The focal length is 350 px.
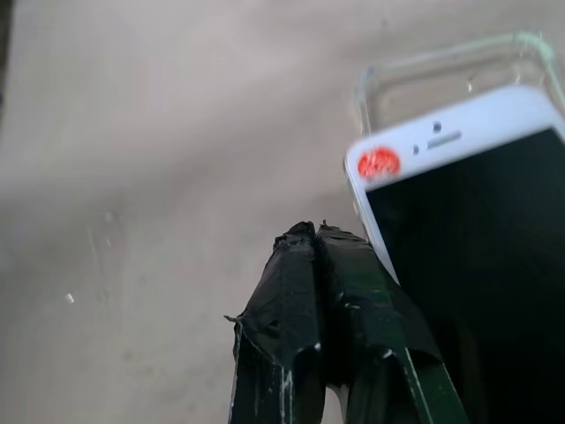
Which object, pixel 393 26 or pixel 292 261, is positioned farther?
pixel 393 26

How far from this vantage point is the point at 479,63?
11.8 cm

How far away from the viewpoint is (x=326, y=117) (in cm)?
12.4

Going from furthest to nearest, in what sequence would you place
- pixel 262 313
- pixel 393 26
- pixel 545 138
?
pixel 393 26 → pixel 545 138 → pixel 262 313

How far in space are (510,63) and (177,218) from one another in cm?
12.4

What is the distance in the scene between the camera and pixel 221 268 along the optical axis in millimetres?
112

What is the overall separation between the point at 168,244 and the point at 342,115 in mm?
75

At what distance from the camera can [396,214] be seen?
0.097 m

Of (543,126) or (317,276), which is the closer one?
(317,276)

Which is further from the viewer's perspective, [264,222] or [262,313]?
[264,222]

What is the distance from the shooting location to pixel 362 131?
12.0 centimetres

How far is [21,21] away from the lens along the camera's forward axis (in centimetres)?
18.4

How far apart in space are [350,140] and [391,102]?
2.1 centimetres

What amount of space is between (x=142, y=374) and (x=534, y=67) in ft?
0.514

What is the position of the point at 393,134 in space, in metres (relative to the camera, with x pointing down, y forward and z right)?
(-0.023, 0.104, 0.034)

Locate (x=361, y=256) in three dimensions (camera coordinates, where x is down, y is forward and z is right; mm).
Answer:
(9, 74, 18)

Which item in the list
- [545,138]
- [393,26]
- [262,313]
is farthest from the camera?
[393,26]

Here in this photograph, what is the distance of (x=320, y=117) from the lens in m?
0.125

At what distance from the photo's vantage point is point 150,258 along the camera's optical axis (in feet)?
0.388

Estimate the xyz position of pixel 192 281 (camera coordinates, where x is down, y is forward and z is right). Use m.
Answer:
(0.022, 0.112, -0.027)

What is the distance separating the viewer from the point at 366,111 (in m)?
0.122

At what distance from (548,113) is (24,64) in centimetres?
21.9

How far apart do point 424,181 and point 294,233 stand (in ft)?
0.132
